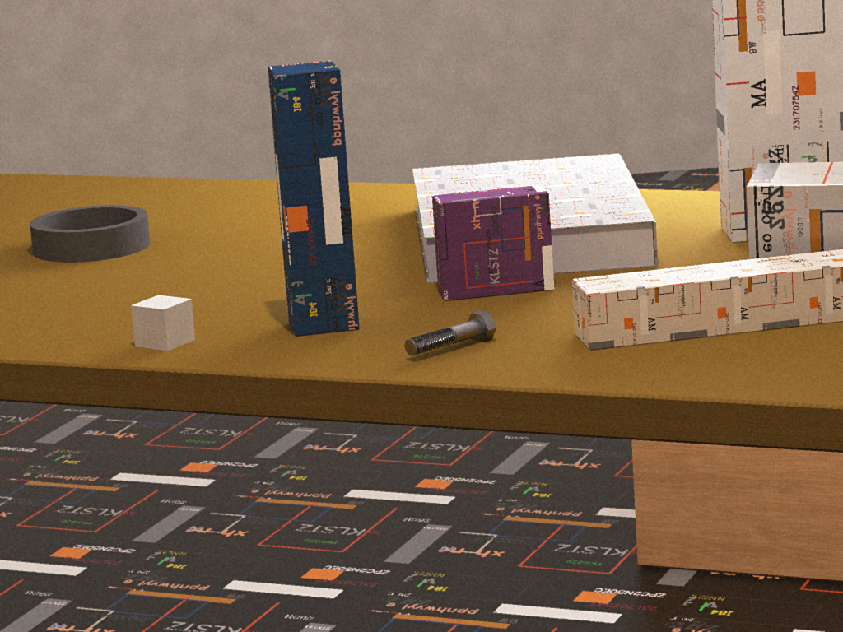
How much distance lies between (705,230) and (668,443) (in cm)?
120.6

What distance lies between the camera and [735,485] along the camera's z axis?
10.928 ft

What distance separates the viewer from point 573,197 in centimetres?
215.1

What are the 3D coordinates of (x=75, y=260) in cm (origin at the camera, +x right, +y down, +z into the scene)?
(-26.8, -4.3, 220.1)

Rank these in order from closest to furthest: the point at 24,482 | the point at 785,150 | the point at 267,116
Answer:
the point at 785,150 < the point at 24,482 < the point at 267,116

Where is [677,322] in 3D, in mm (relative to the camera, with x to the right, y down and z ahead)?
(168, 4, 1866)

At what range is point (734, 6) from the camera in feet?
6.808

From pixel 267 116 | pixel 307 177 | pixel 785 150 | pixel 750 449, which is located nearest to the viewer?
pixel 307 177

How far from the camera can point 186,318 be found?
1943 millimetres

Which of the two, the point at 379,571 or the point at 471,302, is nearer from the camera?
the point at 471,302

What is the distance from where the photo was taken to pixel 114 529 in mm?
3676

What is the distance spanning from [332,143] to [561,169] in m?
0.378

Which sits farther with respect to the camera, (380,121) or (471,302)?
(380,121)

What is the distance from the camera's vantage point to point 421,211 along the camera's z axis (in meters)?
2.136

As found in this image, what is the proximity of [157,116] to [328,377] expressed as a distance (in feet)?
12.091

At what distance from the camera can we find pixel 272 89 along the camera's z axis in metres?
1.921

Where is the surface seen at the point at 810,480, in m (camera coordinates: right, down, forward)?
(0.450, 0.190, 3.292)

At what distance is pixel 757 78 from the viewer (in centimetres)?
209.0

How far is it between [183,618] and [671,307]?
5.211ft

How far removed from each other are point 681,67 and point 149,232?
3.370m

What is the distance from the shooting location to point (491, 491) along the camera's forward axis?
3.723 meters

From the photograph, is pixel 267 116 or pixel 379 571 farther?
pixel 267 116

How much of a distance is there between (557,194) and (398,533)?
4.841 feet
